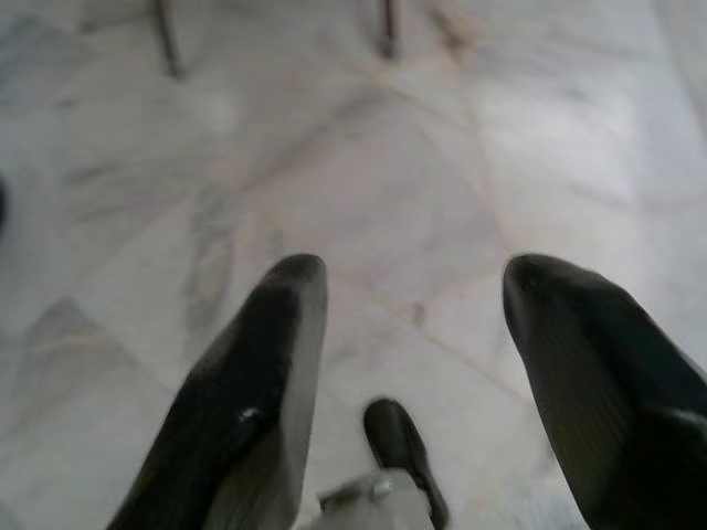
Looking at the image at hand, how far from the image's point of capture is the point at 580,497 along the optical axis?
7.5 centimetres

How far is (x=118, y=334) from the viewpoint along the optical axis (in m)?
0.789

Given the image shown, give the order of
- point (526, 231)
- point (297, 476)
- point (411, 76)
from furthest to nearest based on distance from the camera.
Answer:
point (411, 76) → point (526, 231) → point (297, 476)

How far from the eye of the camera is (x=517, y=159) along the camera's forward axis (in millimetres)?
736

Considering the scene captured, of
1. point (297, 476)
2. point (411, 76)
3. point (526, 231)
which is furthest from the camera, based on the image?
point (411, 76)

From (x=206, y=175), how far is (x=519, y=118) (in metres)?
0.557

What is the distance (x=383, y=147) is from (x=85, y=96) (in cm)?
58.2

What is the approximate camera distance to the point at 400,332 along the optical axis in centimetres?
67.2

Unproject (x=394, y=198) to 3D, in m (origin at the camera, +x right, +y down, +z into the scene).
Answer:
(0.076, -0.102, 0.748)

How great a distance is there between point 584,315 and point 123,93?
3.162ft

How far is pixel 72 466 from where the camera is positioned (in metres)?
0.766

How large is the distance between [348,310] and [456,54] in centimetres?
49.0

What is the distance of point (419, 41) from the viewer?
0.796 metres

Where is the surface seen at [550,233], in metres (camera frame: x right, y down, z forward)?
(0.306, -0.040, 0.678)

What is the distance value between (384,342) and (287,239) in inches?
9.59

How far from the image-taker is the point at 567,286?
0.075m

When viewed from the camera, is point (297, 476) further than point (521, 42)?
No

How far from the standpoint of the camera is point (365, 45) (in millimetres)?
804

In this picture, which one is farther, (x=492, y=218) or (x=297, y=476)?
(x=492, y=218)

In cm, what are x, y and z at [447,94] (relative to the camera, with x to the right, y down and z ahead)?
(17.2, -28.8, 77.8)

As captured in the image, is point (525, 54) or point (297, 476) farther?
point (525, 54)

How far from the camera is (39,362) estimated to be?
81.0 cm
